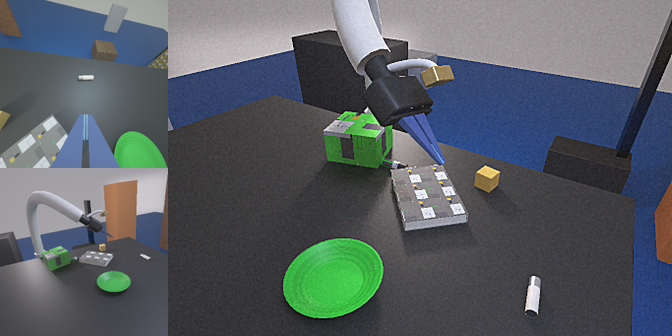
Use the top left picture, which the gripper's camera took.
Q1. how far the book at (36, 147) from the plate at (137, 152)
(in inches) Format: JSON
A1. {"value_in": 11.3}

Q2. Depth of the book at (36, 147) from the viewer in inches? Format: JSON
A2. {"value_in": 7.7}

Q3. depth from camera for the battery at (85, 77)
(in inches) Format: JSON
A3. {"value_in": 13.7}

